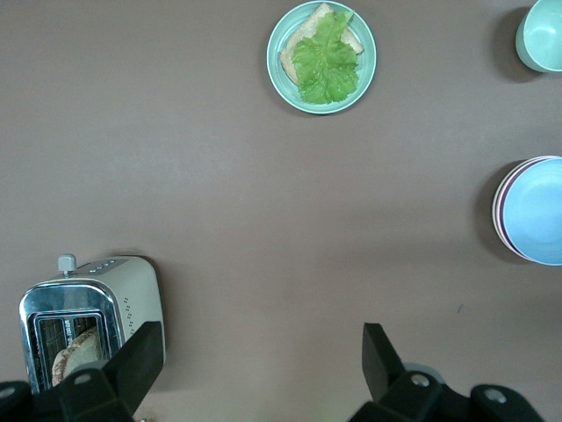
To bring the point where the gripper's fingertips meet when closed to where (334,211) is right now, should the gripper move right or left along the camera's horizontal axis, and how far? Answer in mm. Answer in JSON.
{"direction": "right", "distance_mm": 109}

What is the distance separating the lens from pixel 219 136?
65.5 centimetres

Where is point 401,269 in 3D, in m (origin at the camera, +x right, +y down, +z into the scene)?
(0.237, 0.110, 0.683)

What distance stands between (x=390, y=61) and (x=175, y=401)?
813 mm

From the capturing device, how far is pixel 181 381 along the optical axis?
710mm

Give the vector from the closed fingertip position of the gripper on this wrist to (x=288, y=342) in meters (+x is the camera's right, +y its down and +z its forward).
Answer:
(0.020, 0.200, 0.535)

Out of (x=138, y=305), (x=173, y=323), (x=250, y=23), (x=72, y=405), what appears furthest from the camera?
(x=173, y=323)

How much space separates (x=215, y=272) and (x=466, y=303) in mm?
515

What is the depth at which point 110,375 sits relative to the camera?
0.115 m

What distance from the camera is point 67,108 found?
65.0 cm

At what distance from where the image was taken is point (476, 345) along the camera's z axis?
700mm

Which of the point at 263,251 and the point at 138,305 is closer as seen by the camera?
the point at 138,305

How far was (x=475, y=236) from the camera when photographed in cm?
67.6

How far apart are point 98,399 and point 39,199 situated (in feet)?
2.364

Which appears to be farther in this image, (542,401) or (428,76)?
(542,401)

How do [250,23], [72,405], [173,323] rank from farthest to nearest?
[173,323]
[250,23]
[72,405]

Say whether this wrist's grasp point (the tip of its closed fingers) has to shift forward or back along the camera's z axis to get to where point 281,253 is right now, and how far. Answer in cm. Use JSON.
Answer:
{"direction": "forward", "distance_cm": 51.4}

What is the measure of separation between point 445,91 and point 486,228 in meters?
0.280

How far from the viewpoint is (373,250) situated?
678mm

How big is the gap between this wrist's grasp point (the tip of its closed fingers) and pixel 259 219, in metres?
0.511

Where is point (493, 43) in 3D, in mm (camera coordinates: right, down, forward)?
(395, -323, 636)

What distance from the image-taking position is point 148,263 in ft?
2.211

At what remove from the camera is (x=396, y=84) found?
0.644 meters

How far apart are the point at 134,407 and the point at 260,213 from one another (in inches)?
21.73

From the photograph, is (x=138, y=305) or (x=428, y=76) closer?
(x=138, y=305)

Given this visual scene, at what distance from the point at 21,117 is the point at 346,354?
2.615 ft

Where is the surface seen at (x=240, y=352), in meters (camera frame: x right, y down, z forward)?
(-0.090, 0.286, 0.702)
